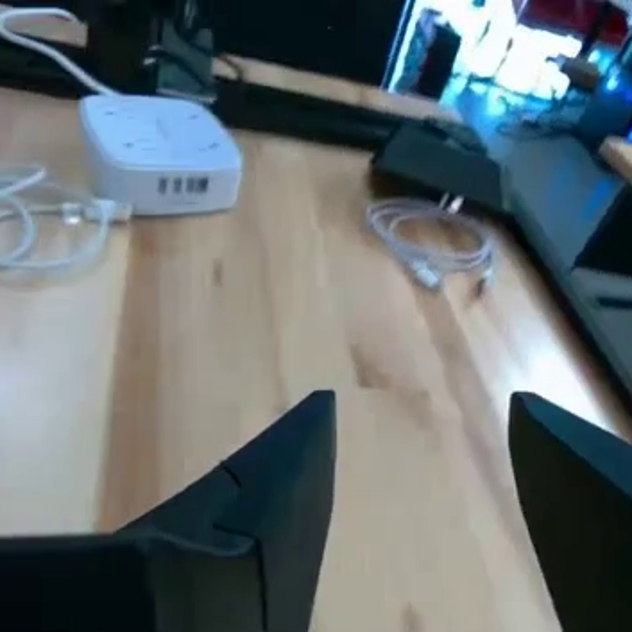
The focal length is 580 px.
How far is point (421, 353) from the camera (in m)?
0.400
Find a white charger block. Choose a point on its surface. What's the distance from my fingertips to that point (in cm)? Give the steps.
Where the fingertips would meet: at (439, 416), depth: about 10.9 cm
White charger block: at (162, 153), depth: about 40.7 cm
Ahead = object depth - fingertip depth = 40.7 - 10.9 = 29.8 cm
Right of the fingertips: about -16.5 cm
Down from the fingertips: about -13.4 cm
Straight-line distance = sqrt(ahead^2 + right^2 + down^2) = sqrt(29.8^2 + (-16.5)^2 + (-13.4)^2) = 36.6 cm
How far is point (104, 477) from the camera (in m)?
0.268
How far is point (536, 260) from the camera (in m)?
0.534
